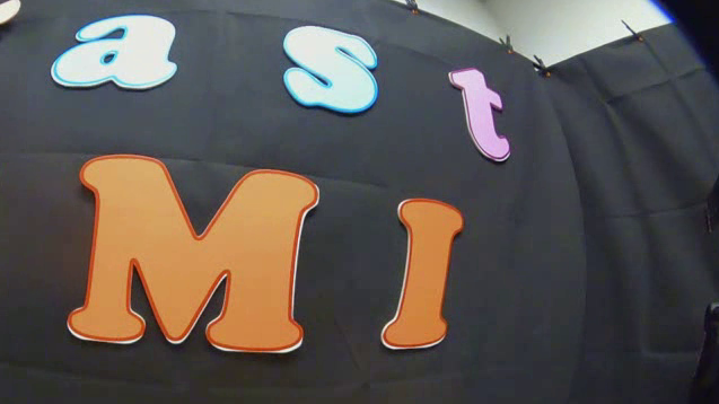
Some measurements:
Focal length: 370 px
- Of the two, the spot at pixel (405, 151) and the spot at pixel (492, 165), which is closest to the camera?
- The spot at pixel (405, 151).
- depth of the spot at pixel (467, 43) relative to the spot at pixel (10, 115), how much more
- About 591 mm.
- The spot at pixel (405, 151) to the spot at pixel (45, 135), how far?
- About 656 mm.
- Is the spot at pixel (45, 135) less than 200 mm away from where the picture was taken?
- Nope.
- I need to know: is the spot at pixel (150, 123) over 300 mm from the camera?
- Yep.
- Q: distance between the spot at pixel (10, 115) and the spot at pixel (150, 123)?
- About 259 mm.
